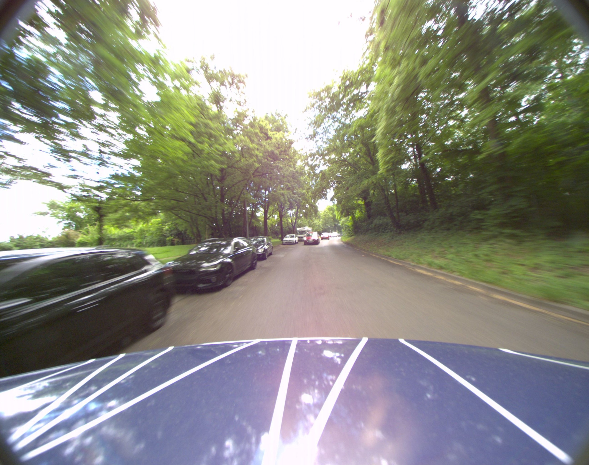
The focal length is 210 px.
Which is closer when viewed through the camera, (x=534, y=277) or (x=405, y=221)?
(x=534, y=277)

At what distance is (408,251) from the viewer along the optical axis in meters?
10.8

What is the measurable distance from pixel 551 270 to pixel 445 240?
5.27 meters

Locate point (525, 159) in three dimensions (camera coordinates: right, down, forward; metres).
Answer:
(9.52, -3.11, 8.55)

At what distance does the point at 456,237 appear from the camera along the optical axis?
33.5 ft

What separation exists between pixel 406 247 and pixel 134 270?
12.1 m

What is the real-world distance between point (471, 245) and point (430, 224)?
5.14 m

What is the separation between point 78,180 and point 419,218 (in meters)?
18.4

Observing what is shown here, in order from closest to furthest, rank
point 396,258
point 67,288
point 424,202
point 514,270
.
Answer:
1. point 67,288
2. point 514,270
3. point 396,258
4. point 424,202

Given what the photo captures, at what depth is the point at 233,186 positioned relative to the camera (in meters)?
14.7

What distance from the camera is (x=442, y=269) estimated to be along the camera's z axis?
671 cm

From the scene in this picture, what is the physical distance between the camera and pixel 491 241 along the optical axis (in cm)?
793

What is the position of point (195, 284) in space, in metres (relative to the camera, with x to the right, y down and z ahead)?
(-2.59, 1.28, 5.38)

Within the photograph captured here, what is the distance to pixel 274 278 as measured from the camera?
7.64m

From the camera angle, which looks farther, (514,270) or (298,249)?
(298,249)

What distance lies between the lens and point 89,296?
2.50 meters

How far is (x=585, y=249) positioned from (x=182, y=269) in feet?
36.2

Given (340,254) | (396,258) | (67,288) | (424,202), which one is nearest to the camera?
(67,288)

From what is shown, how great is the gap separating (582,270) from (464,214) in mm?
7445

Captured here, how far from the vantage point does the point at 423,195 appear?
61.4ft

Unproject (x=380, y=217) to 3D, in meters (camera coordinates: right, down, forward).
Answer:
(8.55, -1.74, 20.81)

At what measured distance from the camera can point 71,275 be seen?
2.40m

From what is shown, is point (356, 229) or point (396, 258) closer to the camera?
point (396, 258)
